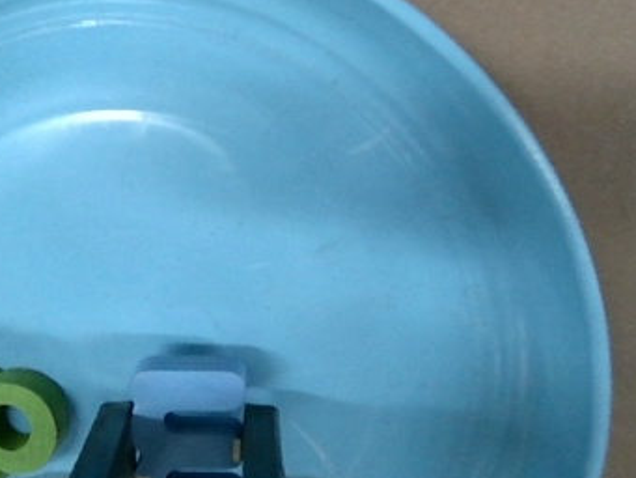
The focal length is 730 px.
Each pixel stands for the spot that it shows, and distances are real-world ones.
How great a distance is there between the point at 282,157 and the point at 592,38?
68 mm

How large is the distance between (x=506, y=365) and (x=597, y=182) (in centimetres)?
4.4

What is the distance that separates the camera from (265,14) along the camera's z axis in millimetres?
141

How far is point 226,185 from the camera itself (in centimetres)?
15.7

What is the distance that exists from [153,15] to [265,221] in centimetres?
5.0

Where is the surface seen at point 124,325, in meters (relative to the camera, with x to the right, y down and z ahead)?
(-0.045, 0.020, 0.165)

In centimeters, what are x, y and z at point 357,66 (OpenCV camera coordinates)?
(0.7, -3.4, 14.3)

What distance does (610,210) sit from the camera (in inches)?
6.43

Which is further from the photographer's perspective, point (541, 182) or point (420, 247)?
point (420, 247)

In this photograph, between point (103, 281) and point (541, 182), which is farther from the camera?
point (103, 281)

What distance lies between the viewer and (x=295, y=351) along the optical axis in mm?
168

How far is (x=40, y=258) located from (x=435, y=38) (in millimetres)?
99

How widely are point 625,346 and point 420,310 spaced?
47 mm

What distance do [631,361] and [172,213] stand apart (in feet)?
0.355

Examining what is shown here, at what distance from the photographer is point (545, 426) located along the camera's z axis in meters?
0.157

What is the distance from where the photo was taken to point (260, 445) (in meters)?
0.143

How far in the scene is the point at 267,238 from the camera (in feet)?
0.526

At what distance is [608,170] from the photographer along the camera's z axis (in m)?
0.161

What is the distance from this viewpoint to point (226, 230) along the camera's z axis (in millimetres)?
160

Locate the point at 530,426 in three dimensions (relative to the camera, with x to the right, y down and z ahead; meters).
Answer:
(0.044, 0.039, 0.160)

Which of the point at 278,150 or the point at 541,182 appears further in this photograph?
the point at 278,150
